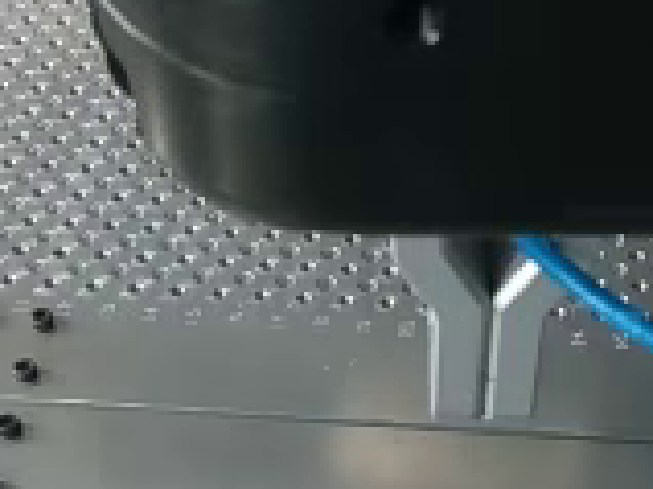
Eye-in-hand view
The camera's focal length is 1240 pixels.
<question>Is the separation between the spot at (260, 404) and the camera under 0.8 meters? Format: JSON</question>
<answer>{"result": true}</answer>
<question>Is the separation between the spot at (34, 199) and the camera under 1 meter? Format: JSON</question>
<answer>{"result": true}</answer>
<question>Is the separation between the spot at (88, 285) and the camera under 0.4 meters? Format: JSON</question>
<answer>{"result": false}</answer>
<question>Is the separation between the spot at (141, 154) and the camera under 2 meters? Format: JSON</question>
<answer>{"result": true}</answer>
